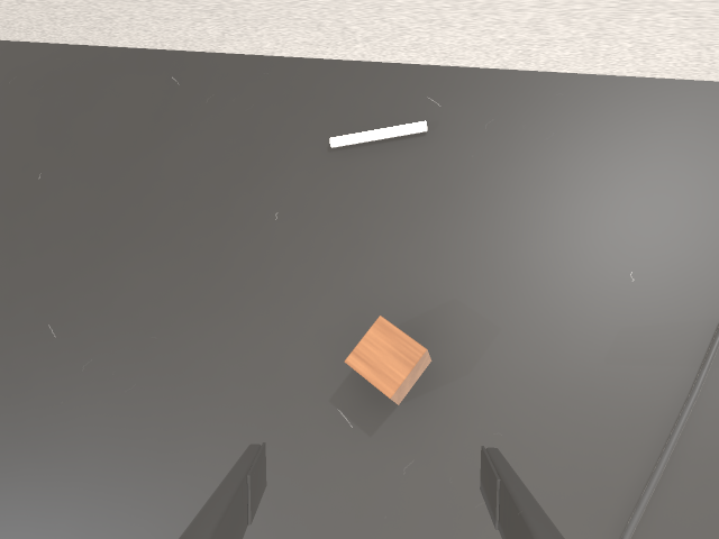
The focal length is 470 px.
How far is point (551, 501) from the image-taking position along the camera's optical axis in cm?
22.4

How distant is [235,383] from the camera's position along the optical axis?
0.28 meters

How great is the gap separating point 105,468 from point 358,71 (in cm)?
31.1

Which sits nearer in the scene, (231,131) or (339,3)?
(231,131)

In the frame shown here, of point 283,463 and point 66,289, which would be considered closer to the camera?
point 283,463

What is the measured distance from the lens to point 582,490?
223 mm

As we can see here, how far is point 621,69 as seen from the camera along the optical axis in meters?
1.33

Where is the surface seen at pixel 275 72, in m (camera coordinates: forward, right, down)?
(0.366, -0.065, -0.153)

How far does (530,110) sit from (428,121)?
0.215ft

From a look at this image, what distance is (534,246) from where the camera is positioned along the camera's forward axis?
271 mm

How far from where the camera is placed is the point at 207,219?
32.8 centimetres

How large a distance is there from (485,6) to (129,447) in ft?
5.46

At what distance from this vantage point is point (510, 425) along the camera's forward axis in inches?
9.44

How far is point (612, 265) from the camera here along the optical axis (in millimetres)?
258

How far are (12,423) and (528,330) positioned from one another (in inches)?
12.72

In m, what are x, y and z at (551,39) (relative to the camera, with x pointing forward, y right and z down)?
(1.424, 0.578, -0.693)

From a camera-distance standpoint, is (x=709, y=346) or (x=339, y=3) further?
(x=339, y=3)
